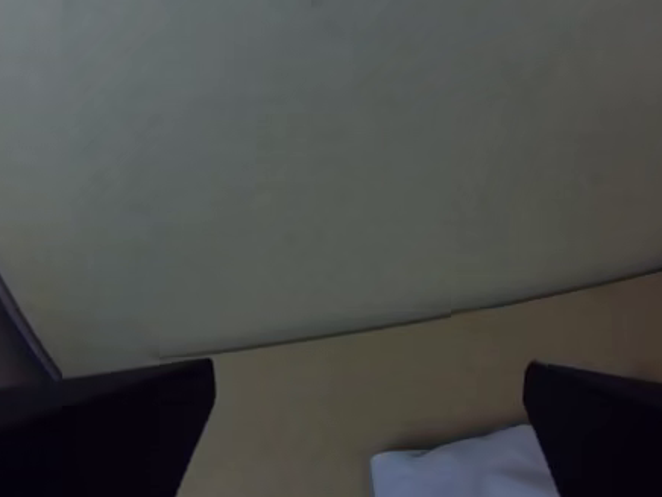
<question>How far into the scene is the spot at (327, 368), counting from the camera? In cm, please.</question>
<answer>61.8 centimeters</answer>
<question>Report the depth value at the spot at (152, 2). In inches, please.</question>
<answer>17.2 inches</answer>
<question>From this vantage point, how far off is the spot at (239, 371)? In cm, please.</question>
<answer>63.6 centimeters</answer>
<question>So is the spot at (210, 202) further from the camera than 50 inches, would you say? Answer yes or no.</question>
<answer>no</answer>
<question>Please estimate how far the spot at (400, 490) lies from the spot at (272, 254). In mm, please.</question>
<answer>291 millimeters</answer>
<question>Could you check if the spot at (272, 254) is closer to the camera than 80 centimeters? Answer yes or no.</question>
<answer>yes</answer>
